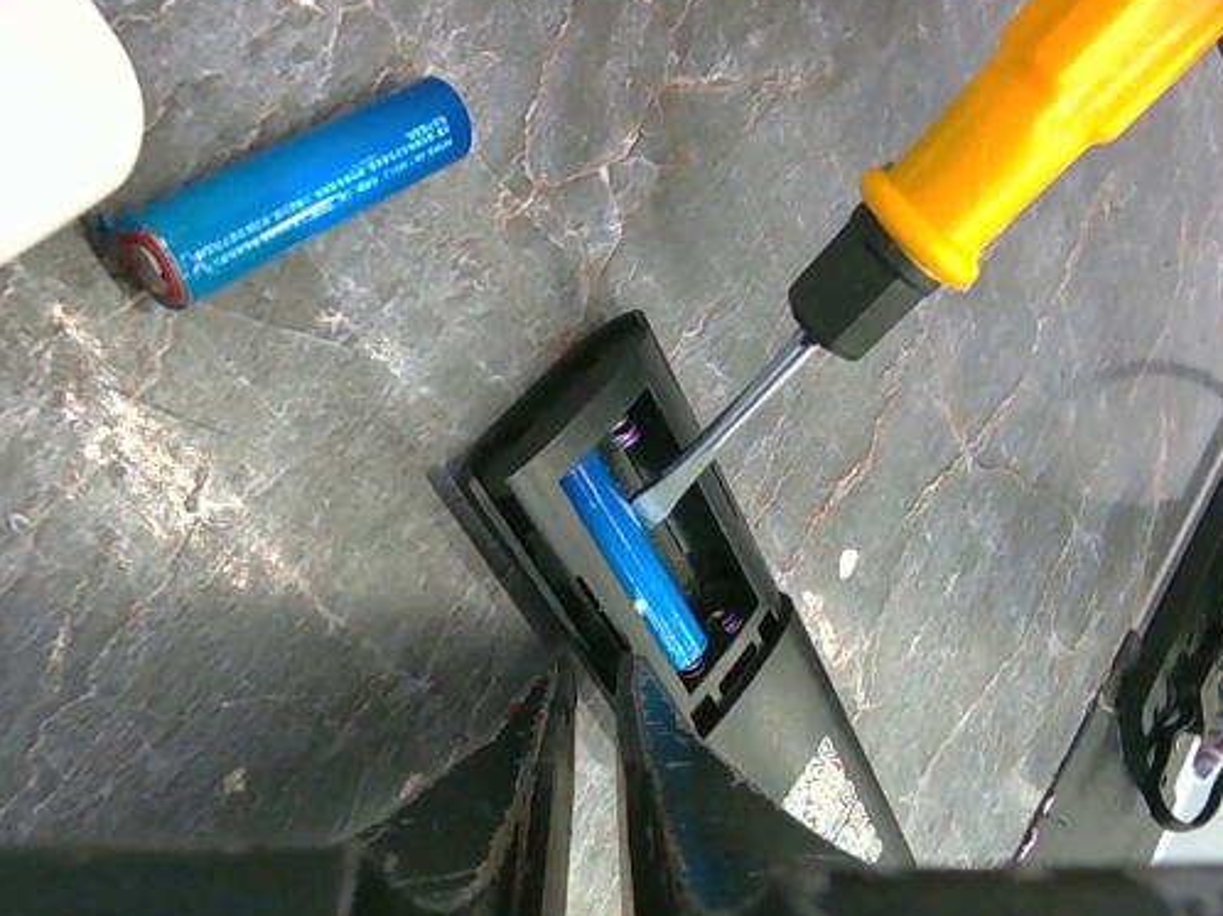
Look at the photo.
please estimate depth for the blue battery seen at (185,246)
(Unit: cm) ~9.6 cm
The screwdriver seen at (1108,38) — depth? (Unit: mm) ~100 mm
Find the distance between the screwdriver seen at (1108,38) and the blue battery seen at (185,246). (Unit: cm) ~9.7 cm
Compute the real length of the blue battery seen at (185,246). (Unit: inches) ~1.7 in
